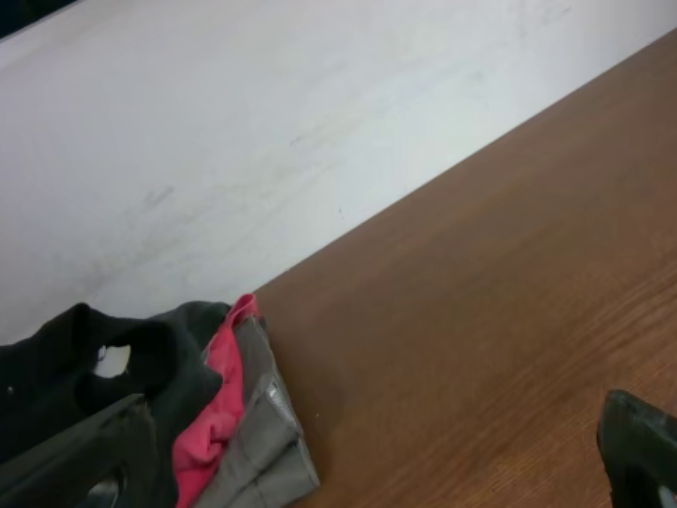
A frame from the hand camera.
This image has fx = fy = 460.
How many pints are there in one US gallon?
Eight pints

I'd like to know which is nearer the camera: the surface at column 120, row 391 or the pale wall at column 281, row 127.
surface at column 120, row 391

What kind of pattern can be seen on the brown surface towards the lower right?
It has fine streaky lines that look like wood grain.

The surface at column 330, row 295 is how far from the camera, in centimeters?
52.9

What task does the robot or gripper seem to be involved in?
Possibly handling or sorting clothes

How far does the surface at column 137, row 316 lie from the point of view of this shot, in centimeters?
61.2

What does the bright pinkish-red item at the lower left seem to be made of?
It seems to be made of soft fabric.

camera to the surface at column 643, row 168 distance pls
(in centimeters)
42.7

